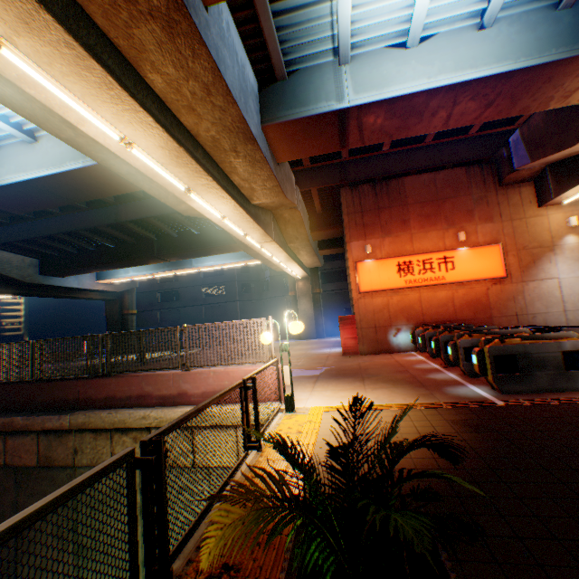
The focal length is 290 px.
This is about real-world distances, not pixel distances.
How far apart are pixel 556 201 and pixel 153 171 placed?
53.7ft

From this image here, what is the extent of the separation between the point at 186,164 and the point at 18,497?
10552 millimetres

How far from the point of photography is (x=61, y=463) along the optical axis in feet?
26.6

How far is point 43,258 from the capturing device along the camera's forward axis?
76.8 feet

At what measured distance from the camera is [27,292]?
77.5 ft

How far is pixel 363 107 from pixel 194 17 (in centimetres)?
492

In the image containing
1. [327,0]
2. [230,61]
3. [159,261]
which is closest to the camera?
[230,61]

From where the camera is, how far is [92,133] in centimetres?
589

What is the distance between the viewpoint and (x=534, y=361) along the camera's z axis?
637 centimetres

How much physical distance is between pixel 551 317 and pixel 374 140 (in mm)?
11523

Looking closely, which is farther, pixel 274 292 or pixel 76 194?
pixel 274 292

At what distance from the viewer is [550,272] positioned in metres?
13.3

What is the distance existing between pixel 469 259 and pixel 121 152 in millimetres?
14482

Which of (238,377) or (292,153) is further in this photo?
(292,153)

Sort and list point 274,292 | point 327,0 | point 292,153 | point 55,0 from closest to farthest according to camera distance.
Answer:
point 55,0
point 327,0
point 292,153
point 274,292

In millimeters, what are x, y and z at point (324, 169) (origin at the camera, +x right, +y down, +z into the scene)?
(1911, -6576, 15883)

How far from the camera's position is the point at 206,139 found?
7.39m

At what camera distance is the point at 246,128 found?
709 centimetres

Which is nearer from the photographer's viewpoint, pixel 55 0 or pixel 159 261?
pixel 55 0

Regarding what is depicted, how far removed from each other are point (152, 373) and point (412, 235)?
13.0 meters

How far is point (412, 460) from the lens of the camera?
3953mm

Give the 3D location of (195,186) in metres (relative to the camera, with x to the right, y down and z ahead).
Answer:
(-2.75, -3.01, 8.50)

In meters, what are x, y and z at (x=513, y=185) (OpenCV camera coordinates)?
(10.75, -5.02, 13.90)
